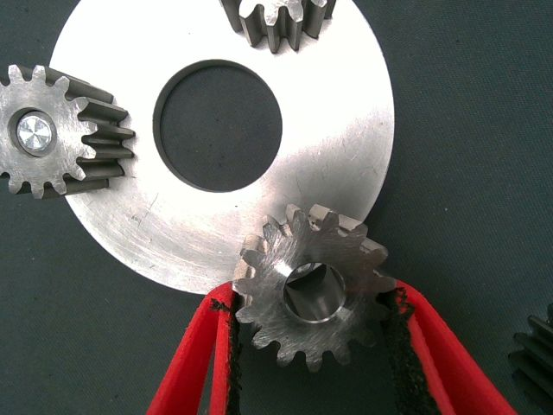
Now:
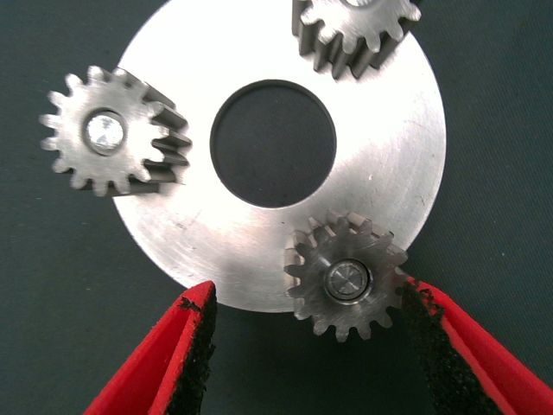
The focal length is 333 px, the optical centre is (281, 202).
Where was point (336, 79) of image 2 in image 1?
[275, 53]
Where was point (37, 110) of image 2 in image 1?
out of view
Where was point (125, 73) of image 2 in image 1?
[46, 69]
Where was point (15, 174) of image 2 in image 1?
out of view
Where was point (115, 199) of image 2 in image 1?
[67, 198]
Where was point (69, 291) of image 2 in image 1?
[38, 292]
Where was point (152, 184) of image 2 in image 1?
[98, 180]
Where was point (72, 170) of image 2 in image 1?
[7, 175]
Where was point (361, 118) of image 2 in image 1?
[304, 91]
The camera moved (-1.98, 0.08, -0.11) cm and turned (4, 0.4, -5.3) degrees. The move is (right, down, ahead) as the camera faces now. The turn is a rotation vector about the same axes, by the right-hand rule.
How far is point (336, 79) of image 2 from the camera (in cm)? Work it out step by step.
Same point in image 1: (275, 53)
Lens distortion: small
Without the rotation = (275, 53) rotated by (-4, -0.4, 5.3) degrees = (285, 80)
Shift in x = 285 − 336 = -51 px
Pixels from centre = 285 − 281 = 4 px
Depth = (focal length × move right − pixels from centre × move ahead) ÷ shift = (333 × (-1.98) − 4 × (-0.11)) ÷ (-51) = (-659.34 − (-0.44)) ÷ (-51) = -658.9 ÷ (-51) = 12.9 cm
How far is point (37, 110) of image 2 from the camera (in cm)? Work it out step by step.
Same point in image 1: out of view, so can't triangulate
Depth by eye ≈ 13.6 cm
